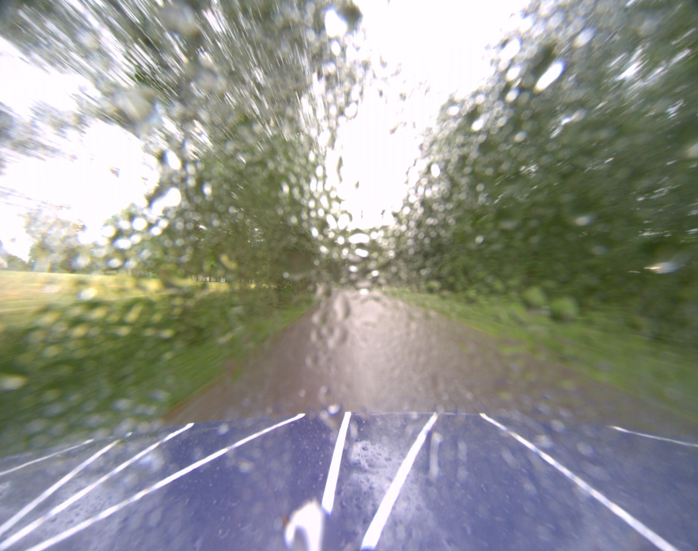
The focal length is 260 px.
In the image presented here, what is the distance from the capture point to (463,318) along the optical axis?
9725 mm

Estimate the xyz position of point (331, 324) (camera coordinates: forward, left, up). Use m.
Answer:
(9.68, 0.64, -1.82)

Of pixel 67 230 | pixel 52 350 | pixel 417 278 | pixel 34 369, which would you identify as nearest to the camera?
pixel 34 369

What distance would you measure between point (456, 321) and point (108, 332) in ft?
34.8

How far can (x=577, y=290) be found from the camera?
37.1 ft

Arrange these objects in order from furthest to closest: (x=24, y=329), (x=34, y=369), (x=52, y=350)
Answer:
(x=24, y=329) > (x=52, y=350) > (x=34, y=369)

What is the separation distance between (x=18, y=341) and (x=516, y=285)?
1829 centimetres

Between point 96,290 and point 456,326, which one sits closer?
point 456,326

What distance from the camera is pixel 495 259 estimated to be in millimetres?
22071

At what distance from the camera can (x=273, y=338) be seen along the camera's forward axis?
7.96m

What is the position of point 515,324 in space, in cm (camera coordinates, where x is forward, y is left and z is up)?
(756, -483, -142)

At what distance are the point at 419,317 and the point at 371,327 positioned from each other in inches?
133

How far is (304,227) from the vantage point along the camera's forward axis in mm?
11887

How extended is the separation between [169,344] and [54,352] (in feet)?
6.08

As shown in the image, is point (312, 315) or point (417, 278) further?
point (417, 278)

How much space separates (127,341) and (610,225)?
18.9m

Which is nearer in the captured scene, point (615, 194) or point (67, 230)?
point (615, 194)

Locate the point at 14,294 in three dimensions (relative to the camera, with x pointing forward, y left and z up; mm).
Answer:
(12870, 16391, -939)

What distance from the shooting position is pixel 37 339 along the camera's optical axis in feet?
16.4

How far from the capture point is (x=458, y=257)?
71.9 feet

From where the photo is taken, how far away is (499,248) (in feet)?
59.0

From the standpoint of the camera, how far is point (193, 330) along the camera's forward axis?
23.4ft

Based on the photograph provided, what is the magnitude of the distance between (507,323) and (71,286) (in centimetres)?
2519
